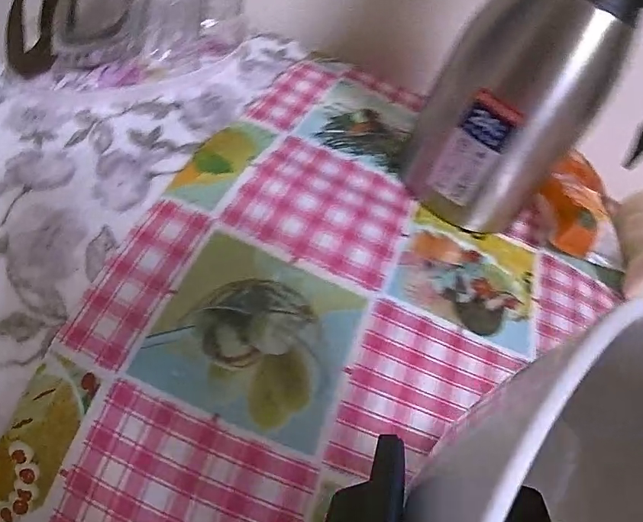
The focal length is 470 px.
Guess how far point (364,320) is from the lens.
Depth: 0.299 metres.

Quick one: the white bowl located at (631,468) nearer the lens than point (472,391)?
yep

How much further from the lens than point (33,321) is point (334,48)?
Close to 0.271 metres.

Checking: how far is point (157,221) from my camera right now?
I'd say 0.309 metres.

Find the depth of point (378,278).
Around 0.321 metres.

